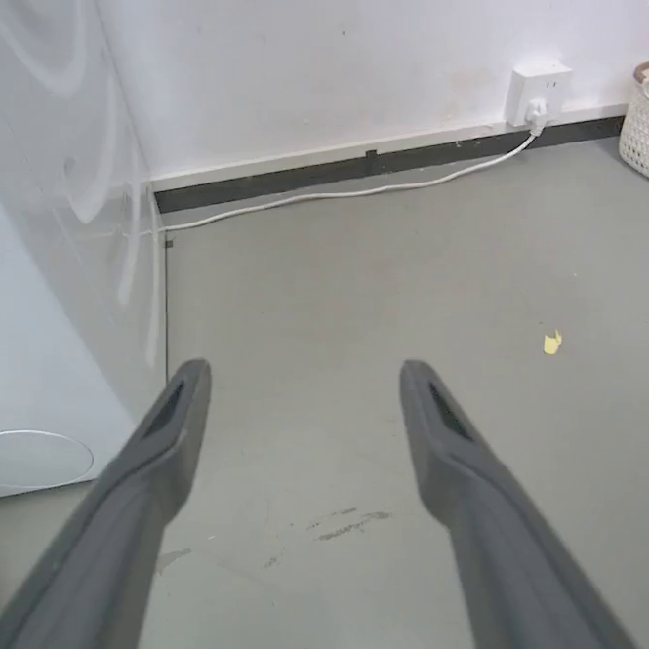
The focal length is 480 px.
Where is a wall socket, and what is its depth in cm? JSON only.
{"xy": [540, 76], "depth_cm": 78.4}
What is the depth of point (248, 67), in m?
0.723
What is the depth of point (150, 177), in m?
0.830
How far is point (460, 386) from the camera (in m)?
0.583
